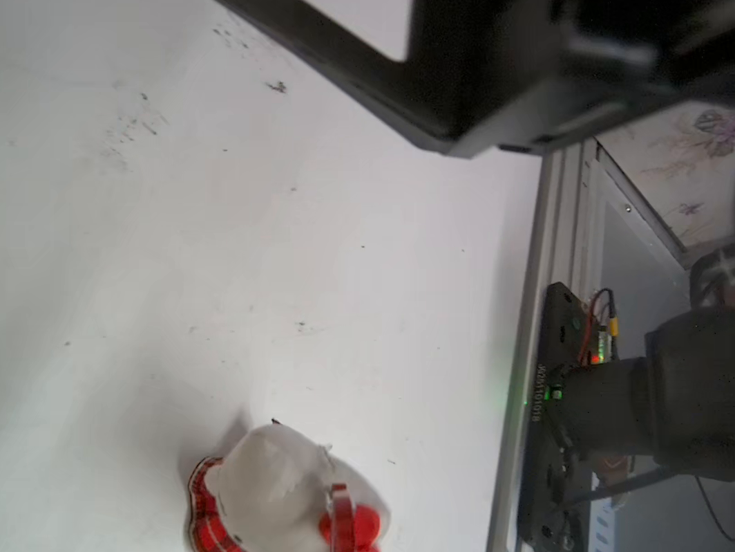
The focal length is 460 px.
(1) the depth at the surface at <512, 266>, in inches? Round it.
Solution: about 15 inches
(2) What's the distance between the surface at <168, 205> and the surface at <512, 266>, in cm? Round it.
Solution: about 27 centimeters
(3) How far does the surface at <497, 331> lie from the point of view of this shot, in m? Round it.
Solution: about 0.35 meters
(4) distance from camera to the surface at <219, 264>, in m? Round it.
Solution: about 0.23 meters
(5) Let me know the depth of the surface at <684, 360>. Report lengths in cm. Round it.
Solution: about 27 centimeters
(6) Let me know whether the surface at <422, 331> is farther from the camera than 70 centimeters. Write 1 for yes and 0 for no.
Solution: 0
